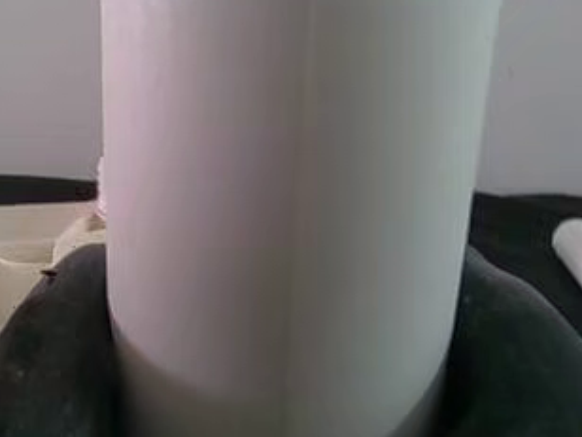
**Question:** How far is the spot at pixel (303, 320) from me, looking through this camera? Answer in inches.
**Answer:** 2.4 in

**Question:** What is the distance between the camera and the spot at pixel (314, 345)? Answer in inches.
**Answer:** 2.4 in

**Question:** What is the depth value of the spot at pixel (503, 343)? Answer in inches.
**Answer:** 2.7 in

